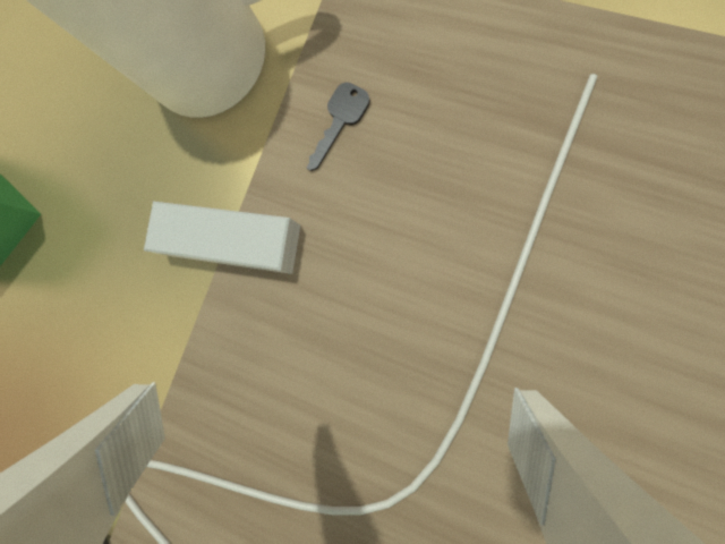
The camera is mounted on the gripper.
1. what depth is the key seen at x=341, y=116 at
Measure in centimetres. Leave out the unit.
22.6
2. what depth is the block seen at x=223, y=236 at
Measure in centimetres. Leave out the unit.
21.4
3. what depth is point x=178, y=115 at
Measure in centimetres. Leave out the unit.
24.8
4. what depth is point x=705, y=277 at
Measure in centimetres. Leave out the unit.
19.2
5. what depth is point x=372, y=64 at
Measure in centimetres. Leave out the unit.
22.9
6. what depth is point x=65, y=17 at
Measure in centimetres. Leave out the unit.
16.4
